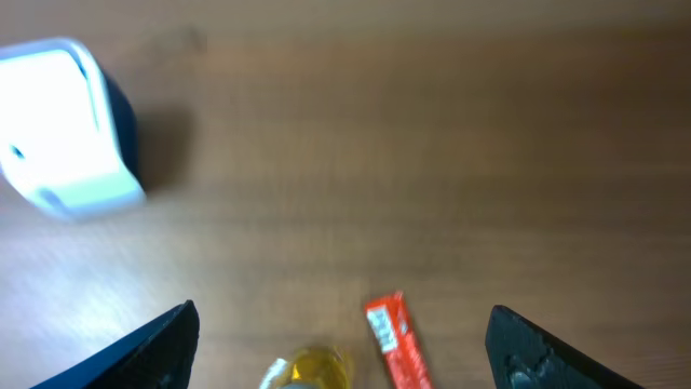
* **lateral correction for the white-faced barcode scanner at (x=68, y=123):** left
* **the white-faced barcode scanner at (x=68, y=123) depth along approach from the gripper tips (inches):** 7.8
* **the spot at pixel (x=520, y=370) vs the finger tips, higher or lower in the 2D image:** lower
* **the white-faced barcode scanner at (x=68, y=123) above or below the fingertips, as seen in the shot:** above
